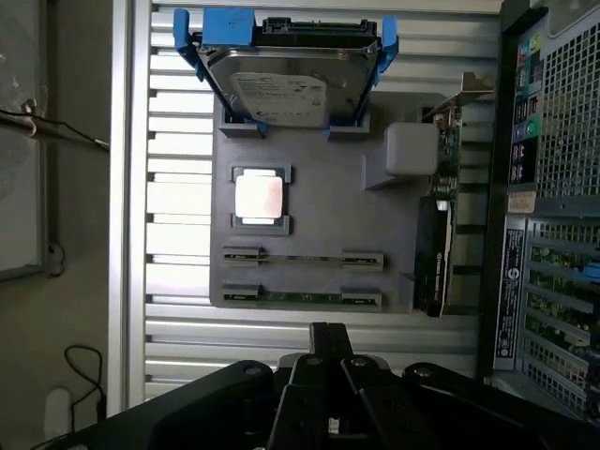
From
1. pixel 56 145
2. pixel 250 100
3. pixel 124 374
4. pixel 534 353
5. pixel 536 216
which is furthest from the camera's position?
pixel 56 145

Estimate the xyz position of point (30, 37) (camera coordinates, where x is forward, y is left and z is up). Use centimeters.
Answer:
(106.3, 78.2, 56.0)

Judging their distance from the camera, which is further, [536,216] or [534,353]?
[534,353]

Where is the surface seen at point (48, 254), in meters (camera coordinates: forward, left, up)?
(1.158, 0.795, -0.080)

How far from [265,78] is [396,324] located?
251mm

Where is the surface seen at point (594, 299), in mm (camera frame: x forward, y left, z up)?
(247, -200, -48)

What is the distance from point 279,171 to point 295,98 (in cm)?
8.4

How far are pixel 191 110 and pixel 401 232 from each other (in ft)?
0.755

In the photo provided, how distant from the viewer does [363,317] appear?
354 mm

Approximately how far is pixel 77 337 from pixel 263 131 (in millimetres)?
1214

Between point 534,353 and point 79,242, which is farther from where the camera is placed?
point 79,242

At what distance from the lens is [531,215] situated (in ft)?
0.964

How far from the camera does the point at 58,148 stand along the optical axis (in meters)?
1.178

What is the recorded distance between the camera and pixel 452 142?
0.271 meters

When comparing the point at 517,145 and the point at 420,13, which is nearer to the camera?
the point at 517,145

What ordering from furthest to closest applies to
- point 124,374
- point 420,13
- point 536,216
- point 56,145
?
point 56,145
point 124,374
point 420,13
point 536,216

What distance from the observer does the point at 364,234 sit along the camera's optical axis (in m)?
0.344

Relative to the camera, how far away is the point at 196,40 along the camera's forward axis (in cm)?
19.5

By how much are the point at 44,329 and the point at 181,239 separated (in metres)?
1.180

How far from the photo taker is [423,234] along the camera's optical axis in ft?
0.983

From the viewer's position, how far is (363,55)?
0.653ft

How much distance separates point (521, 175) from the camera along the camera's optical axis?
1.015 feet

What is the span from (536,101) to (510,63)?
0.053 metres
